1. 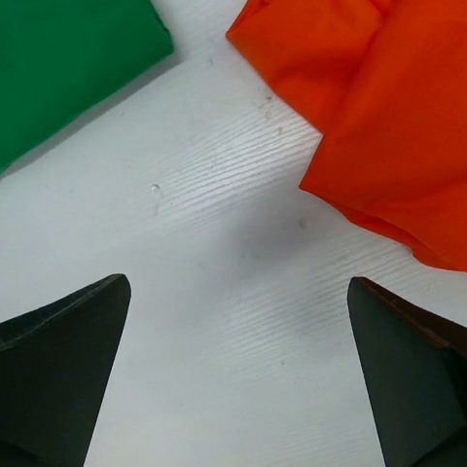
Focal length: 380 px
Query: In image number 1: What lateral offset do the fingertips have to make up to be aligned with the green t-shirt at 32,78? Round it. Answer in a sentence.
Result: It comes to 13 centimetres left.
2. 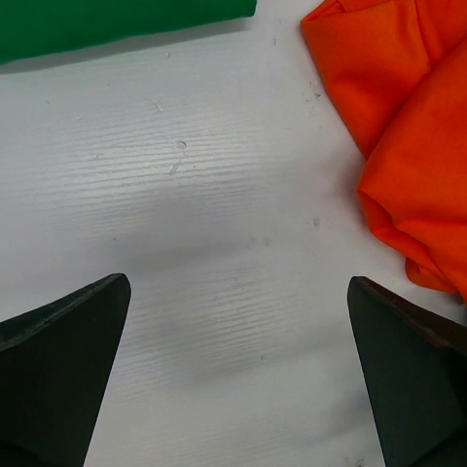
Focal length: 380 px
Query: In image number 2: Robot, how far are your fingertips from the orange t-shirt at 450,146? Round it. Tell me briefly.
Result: My estimate: 17 centimetres.
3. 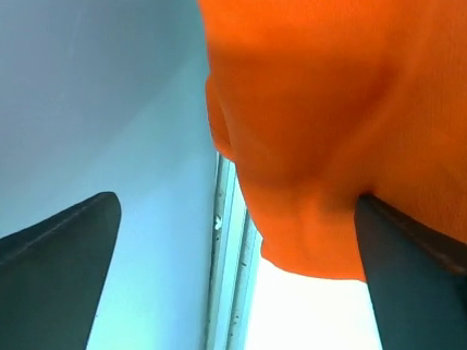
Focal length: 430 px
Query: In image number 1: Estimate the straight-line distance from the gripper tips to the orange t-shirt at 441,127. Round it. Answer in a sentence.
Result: It measures 14 centimetres.
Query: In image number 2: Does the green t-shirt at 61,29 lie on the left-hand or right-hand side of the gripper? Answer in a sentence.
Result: I'm going with left.
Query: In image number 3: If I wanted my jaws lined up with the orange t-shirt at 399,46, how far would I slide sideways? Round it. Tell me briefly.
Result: 5 centimetres right, more or less.
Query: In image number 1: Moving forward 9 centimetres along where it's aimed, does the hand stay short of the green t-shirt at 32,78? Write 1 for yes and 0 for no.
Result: 1
